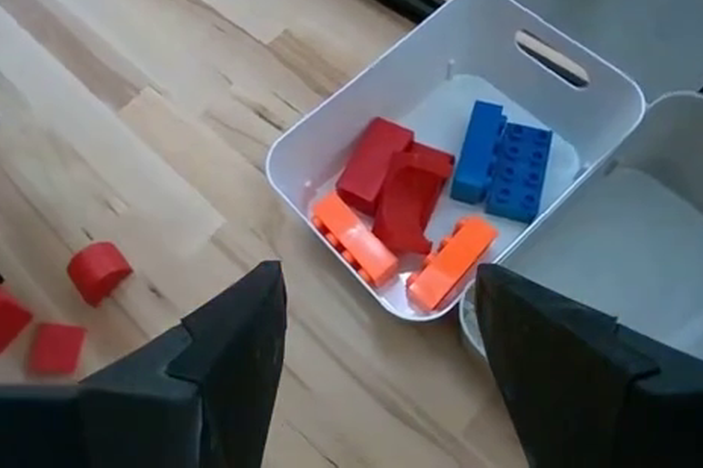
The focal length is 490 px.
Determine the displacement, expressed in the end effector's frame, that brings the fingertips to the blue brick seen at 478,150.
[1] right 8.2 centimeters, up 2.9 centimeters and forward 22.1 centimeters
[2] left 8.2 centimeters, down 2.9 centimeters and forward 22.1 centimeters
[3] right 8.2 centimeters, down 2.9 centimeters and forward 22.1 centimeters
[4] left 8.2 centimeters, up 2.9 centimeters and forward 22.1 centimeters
3
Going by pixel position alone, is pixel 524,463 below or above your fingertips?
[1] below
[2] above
1
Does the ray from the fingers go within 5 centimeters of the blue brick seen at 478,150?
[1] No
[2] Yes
1
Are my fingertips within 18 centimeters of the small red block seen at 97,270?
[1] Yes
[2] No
2
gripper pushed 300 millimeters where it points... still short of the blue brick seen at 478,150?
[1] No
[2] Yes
1
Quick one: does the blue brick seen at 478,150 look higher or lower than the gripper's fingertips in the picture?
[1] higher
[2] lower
1
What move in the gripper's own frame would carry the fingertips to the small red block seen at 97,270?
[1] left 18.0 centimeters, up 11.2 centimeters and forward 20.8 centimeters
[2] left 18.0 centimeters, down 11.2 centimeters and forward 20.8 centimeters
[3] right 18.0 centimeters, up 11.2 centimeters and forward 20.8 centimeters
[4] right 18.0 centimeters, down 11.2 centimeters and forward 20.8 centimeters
2
